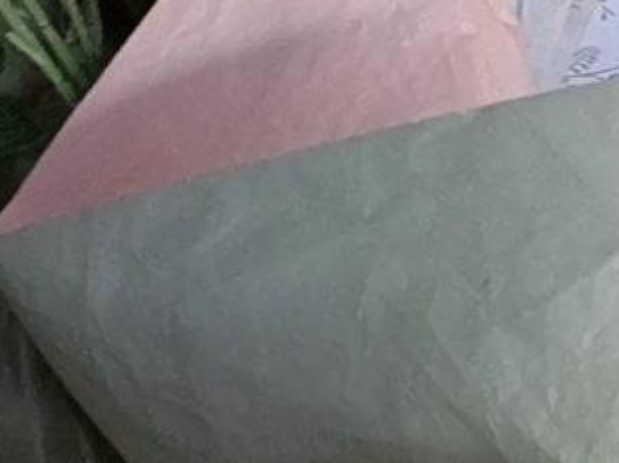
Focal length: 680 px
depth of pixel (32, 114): 16.9 centimetres
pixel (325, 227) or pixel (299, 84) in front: Pixel (325, 227)
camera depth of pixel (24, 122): 16.5 centimetres
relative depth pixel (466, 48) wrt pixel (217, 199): 6.4 centimetres
